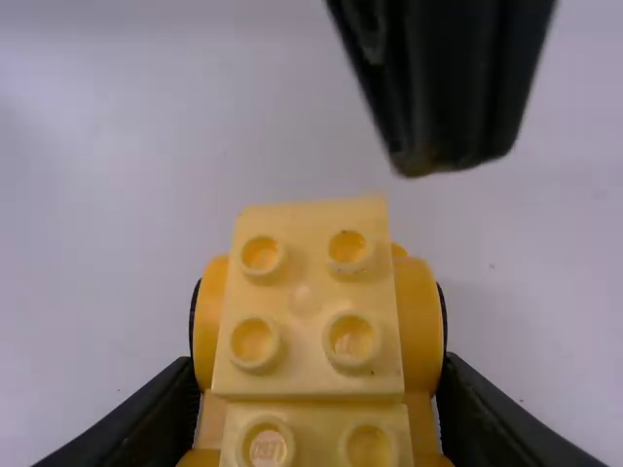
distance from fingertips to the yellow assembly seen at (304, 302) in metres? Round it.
0.03
